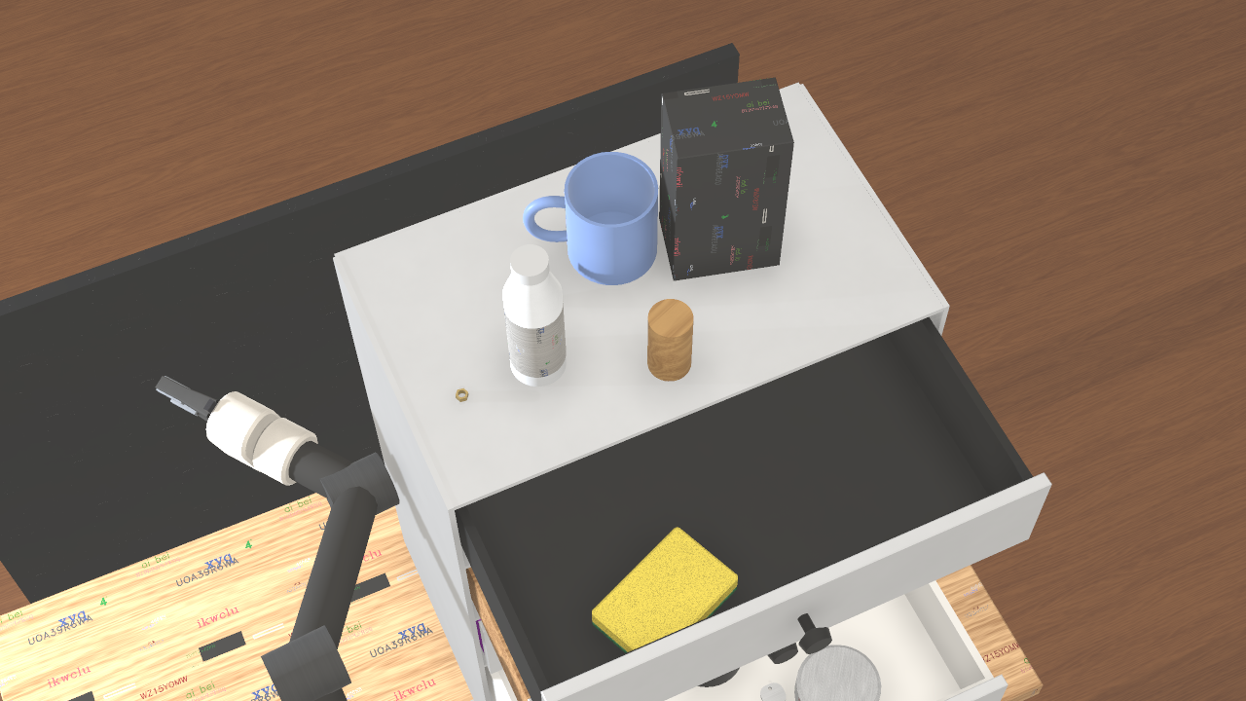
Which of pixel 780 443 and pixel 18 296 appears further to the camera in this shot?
pixel 18 296

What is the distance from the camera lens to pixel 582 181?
5.096 ft

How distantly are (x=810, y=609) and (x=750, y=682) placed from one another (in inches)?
16.12

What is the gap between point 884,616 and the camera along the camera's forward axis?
1892mm

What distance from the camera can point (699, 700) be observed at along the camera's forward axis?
72.67 inches

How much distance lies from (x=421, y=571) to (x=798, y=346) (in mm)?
648

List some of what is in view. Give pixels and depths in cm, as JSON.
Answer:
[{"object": "box", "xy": [723, 177], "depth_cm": 145.7}, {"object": "mug", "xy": [609, 202], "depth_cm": 159.5}]

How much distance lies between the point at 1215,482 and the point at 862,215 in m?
1.781

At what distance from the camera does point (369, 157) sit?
139.16 inches

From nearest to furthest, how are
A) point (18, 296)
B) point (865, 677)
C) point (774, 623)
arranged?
1. point (774, 623)
2. point (865, 677)
3. point (18, 296)

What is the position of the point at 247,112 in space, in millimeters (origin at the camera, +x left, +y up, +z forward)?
(744, 472, 3595)

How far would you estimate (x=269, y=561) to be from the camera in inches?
81.22

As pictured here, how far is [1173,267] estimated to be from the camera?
3.388 meters

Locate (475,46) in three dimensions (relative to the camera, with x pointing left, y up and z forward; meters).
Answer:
(0.299, 0.617, 3.681)

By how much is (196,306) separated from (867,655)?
88.3cm

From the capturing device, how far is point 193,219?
136.19 inches

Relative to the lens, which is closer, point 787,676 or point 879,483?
point 879,483

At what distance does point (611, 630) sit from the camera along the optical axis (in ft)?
4.912
